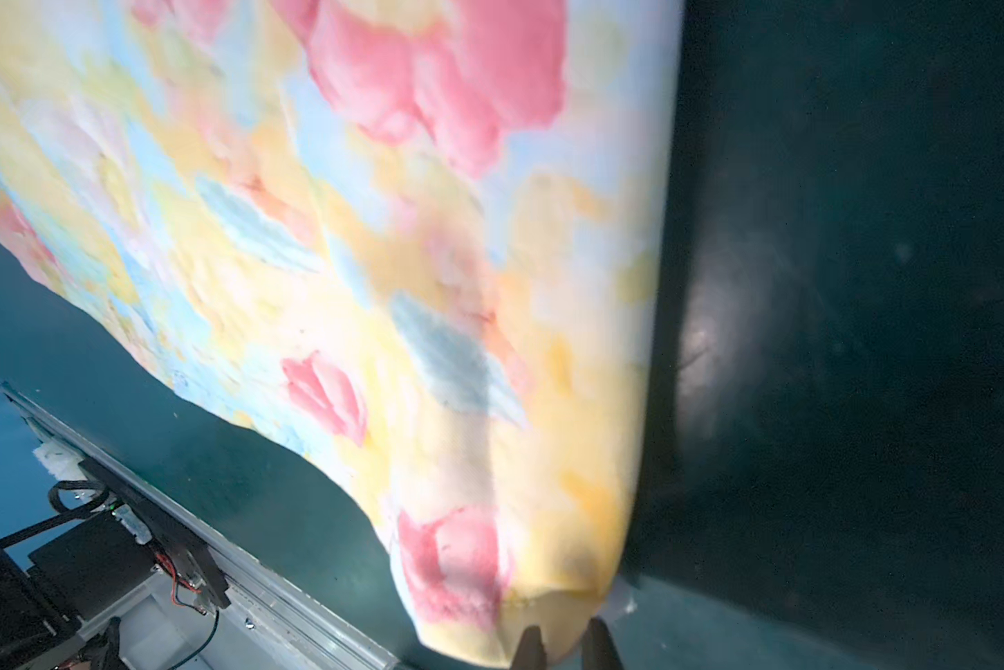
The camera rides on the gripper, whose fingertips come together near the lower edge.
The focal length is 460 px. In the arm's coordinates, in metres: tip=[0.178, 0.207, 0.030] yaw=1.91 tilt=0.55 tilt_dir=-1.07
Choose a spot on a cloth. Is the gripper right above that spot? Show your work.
Cloth: pixel (341, 200)
Where the gripper would land: (553, 642)
Offset right in the image: about -0.044 m
Offset up in the image: about 0.077 m
Image right, in the arm's axes = (cos(yaw), sin(yaw)) = (cos(1.91), sin(1.91)) = (-0.333, 0.943)
Image up, in the arm's axes = (-sin(yaw), cos(yaw)) = (-0.943, -0.333)
Move = offset right * image right + offset up * image up = -0.044 * (-0.333, 0.943) + 0.077 * (-0.943, -0.333) = (-0.058, -0.067) m
Goal = tip + move = (0.178, 0.207) + (-0.058, -0.067) = (0.120, 0.140) m
Length of the move = sqrt((-0.058)^2 + (-0.067)^2) = 0.089 m
Lined up (within 0.02 m)? 0.089 >= 0.02, so no
